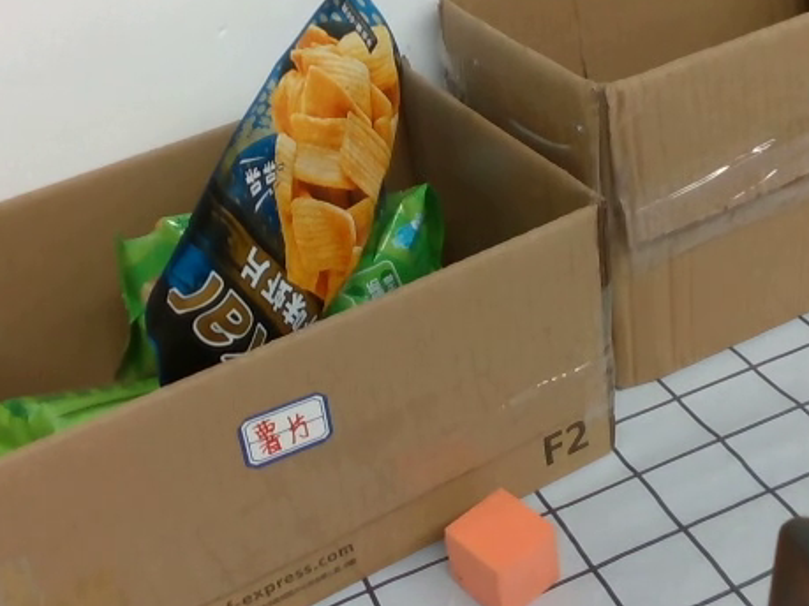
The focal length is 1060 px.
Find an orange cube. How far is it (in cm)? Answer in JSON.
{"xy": [501, 545], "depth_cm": 47.0}
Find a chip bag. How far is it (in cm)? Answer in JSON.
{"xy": [277, 231], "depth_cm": 45.6}
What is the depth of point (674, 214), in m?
0.519
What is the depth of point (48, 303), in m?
0.582
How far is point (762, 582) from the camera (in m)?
0.473
